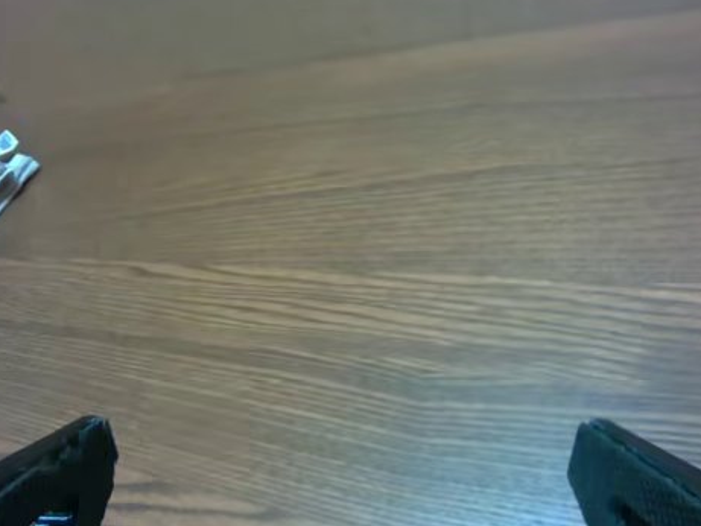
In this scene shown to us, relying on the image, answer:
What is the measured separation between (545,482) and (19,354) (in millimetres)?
385

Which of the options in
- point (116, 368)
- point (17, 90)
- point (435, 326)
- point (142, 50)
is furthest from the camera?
point (17, 90)

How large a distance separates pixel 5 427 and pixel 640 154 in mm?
491

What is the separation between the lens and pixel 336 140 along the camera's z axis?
48.7 cm

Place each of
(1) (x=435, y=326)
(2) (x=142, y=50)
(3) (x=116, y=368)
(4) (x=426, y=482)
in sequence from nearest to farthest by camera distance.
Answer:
(4) (x=426, y=482) < (1) (x=435, y=326) < (3) (x=116, y=368) < (2) (x=142, y=50)

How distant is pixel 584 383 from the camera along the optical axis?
25.3 cm

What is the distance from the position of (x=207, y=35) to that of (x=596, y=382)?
0.645 meters

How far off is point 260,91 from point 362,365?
44.4 cm

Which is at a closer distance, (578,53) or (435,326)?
(435,326)

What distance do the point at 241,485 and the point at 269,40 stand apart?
1.875 feet

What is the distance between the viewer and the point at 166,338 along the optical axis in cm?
35.3

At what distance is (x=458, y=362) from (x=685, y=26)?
0.430 m

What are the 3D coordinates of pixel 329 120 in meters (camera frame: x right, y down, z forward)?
(-0.022, -0.150, 0.521)

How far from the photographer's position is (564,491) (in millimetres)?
221

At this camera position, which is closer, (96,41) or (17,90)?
(96,41)

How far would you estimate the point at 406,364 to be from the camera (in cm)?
28.8

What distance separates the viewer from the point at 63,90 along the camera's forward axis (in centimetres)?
81.8

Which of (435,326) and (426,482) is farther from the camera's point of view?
(435,326)

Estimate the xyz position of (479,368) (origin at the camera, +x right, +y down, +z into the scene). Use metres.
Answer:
(0.072, 0.059, 0.274)

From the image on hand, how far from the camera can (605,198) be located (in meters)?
0.341

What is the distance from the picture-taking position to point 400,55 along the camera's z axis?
59.0 cm

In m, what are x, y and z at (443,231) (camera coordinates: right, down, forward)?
(0.067, -0.023, 0.359)

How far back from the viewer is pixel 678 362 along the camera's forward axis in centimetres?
24.9
